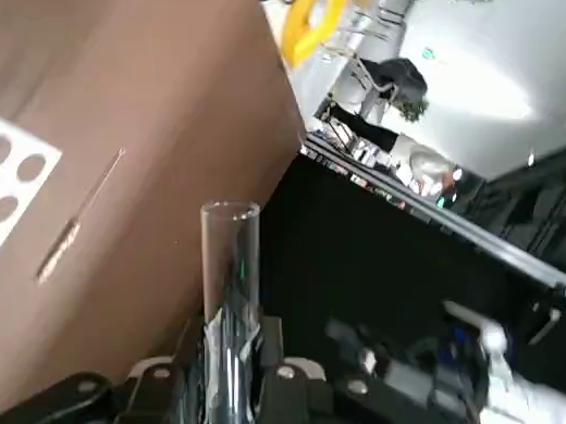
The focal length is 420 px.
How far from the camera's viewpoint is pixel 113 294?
71.6cm

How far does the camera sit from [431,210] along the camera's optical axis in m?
1.276

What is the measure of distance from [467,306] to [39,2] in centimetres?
127.7

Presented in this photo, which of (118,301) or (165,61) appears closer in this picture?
(165,61)

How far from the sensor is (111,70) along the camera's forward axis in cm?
42.0

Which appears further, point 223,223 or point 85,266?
point 85,266

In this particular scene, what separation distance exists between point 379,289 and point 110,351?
79.5 centimetres

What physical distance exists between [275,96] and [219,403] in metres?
0.826

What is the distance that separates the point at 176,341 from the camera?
132.3 cm

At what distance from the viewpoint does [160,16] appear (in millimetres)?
442

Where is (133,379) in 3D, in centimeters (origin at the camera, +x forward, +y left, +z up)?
(10.7, 3.8, -4.3)

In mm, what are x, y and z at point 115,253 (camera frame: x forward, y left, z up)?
(644, 260, -65)

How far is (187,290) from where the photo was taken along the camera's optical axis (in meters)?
1.115

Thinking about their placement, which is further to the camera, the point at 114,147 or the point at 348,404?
the point at 114,147

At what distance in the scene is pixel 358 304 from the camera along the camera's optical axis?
4.315 feet

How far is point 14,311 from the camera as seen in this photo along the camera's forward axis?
1.614 feet

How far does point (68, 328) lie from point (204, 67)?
0.446 meters
